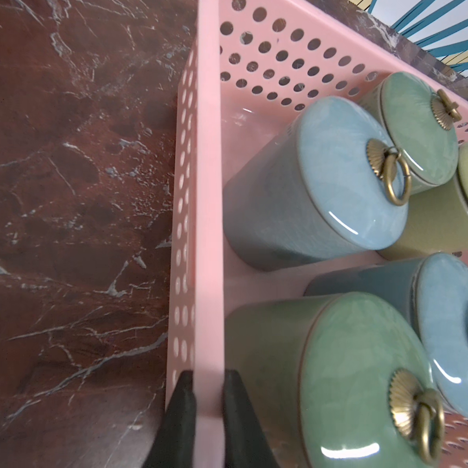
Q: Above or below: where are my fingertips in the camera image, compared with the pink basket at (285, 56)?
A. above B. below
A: B
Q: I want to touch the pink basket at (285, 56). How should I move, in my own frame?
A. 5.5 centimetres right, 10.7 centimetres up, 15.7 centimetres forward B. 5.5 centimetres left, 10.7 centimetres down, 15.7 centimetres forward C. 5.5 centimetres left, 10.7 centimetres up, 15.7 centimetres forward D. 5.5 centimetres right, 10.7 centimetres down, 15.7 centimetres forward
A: A
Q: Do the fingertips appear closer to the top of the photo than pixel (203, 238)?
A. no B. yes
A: A
